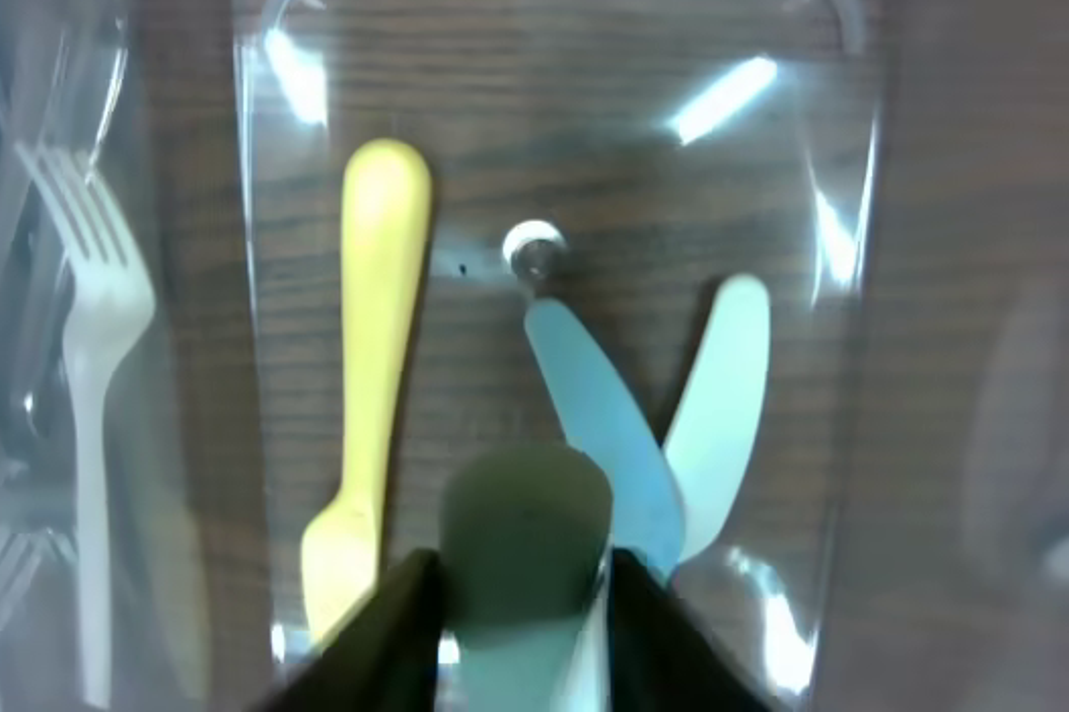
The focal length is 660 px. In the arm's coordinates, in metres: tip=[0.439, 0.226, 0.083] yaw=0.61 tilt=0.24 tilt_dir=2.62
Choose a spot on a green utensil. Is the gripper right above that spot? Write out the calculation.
Green utensil: at (522, 528)
Where the gripper would land: (510, 585)
Offset right in the picture ≈ 0.003 m
Offset up in the picture ≈ 0.014 m
Picture right, in the arm's axes = (cos(yaw), sin(yaw)) = (cos(0.61), sin(0.61)) = (0.820, 0.573)
Picture up, in the arm's axes = (-sin(yaw), cos(yaw)) = (-0.573, 0.820)
Move = offset right * picture right + offset up * picture up = 0.003 * (0.820, 0.573) + 0.014 * (-0.573, 0.820) = (-0.006, 0.013) m
Goal = tip + move = (0.439, 0.226) + (-0.006, 0.013) = (0.433, 0.239) m
Length of the move = sqrt((-0.006)^2 + 0.013^2) = 0.014 m
Lined up (within 0.02 m)? 0.014 < 0.02, so yes
